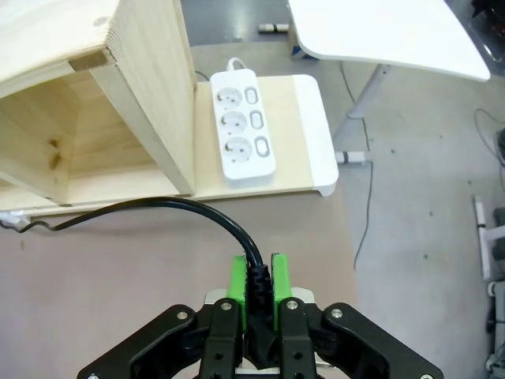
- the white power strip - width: 69 mm
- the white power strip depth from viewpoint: 365 mm
